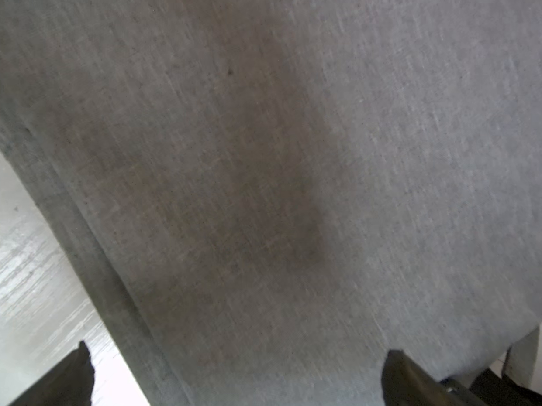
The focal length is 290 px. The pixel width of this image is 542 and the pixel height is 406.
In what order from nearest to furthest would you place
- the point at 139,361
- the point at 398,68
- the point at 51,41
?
the point at 51,41
the point at 139,361
the point at 398,68

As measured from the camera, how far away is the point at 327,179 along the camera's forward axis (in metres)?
0.124

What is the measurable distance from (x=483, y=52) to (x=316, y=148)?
3.59 inches

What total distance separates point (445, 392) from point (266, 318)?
0.063 meters

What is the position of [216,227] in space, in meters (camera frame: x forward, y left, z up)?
(0.111, 0.021, -0.009)

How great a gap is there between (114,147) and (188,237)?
3.9 cm

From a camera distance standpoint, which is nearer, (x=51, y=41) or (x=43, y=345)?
(x=51, y=41)

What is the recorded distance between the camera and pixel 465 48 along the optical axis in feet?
0.457

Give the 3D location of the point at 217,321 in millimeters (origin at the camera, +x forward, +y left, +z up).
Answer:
(114, 22, -44)

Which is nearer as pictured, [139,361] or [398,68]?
[139,361]

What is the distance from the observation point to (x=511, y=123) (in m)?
0.156

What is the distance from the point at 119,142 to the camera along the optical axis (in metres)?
0.094

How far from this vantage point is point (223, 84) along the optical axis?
104mm

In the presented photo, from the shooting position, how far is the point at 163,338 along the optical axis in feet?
0.350

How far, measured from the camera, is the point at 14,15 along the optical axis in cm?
7.9

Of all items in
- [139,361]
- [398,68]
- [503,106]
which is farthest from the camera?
[503,106]

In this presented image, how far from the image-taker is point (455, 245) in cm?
14.9

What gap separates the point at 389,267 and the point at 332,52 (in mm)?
89

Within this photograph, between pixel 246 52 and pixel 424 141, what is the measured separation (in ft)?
0.278

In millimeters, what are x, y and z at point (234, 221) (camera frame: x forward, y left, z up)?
(113, 15, -7)

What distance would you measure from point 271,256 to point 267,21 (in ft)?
0.275

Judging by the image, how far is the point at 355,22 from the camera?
0.118 meters
